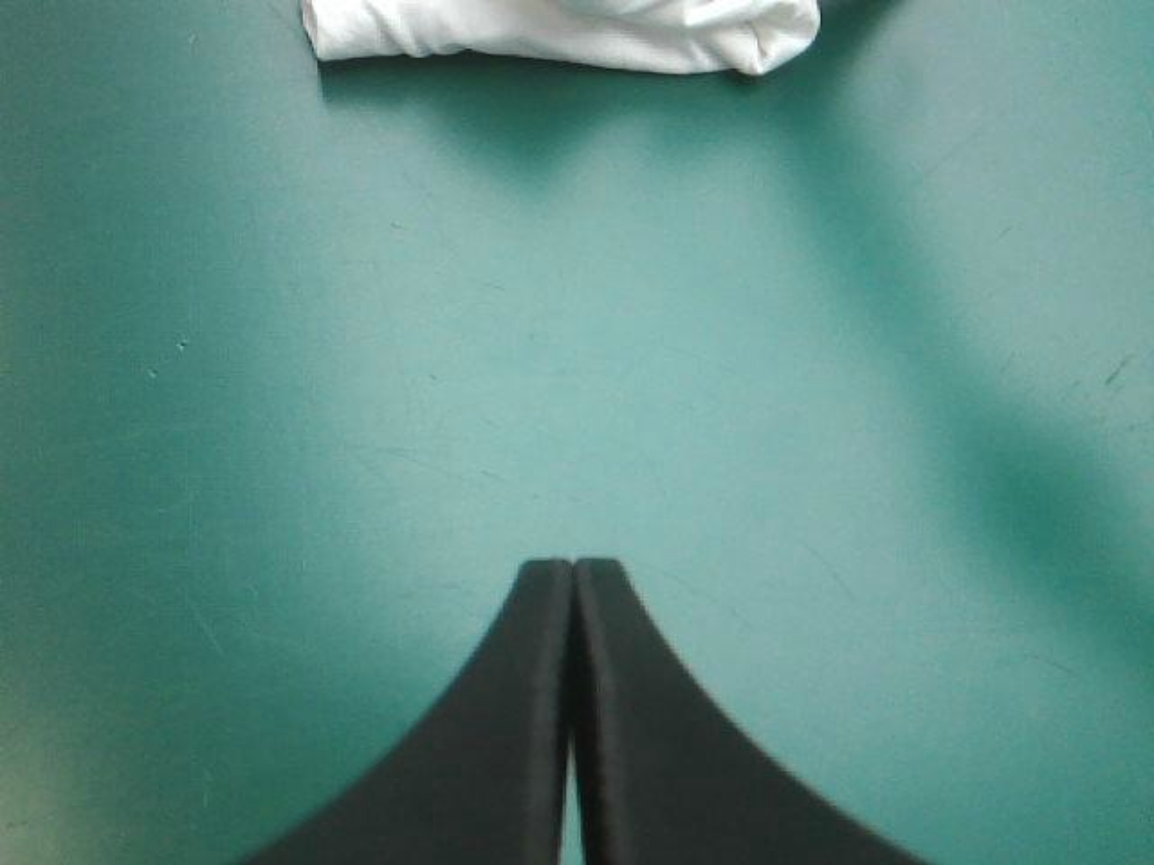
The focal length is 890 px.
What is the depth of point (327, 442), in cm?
32.0
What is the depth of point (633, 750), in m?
0.074
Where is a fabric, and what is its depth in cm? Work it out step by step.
Location: (682, 36)
Endpoints: (311, 37), (814, 37)
Size in the image = 814 - 311 = 503 px
Actual size: about 21.0 cm
Distance = focal length * actual size / size in the image = 890 * 21.0 / 503 = 37.2 cm
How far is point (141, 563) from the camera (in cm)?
29.9
